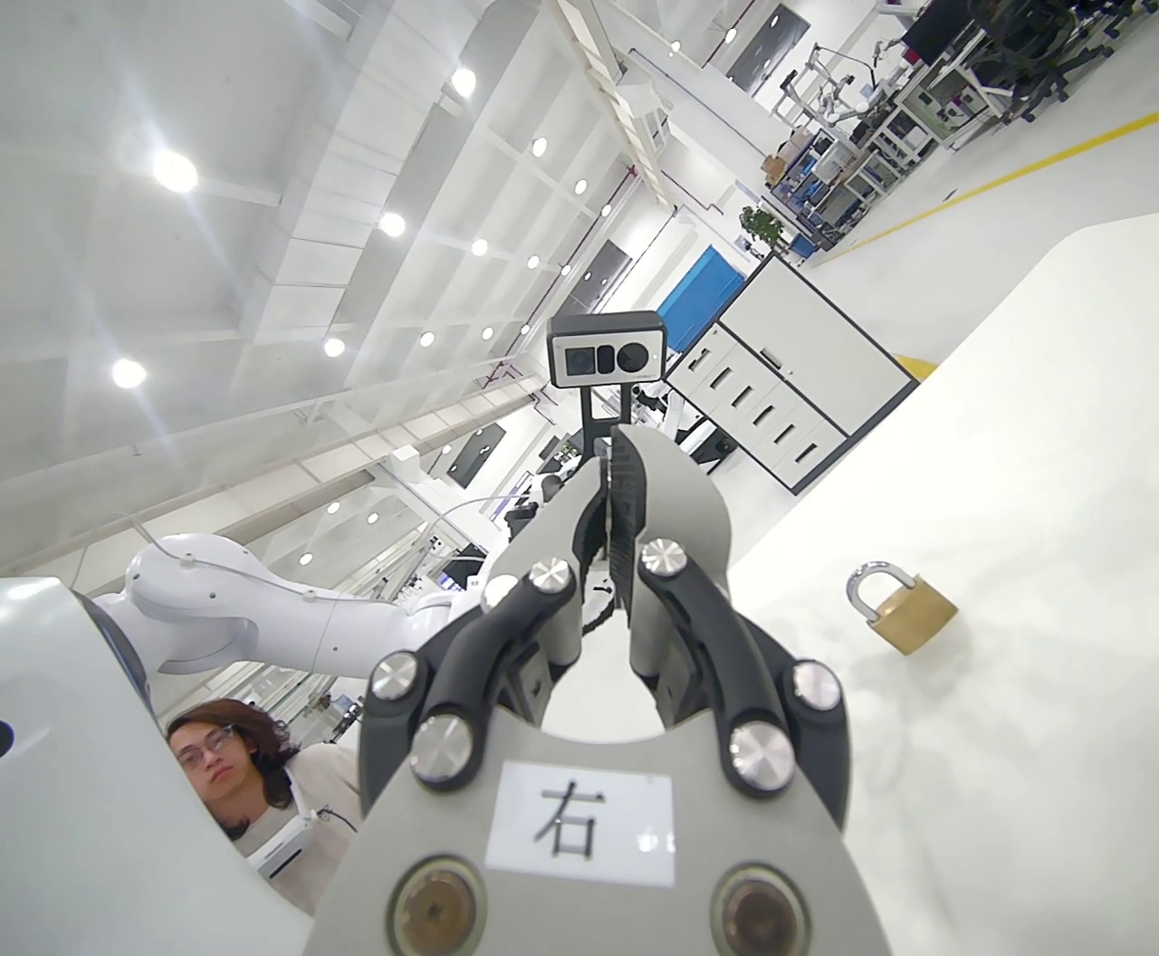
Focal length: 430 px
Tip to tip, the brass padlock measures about 63 mm.
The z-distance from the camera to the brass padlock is 264 mm.
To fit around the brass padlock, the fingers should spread 45 mm.
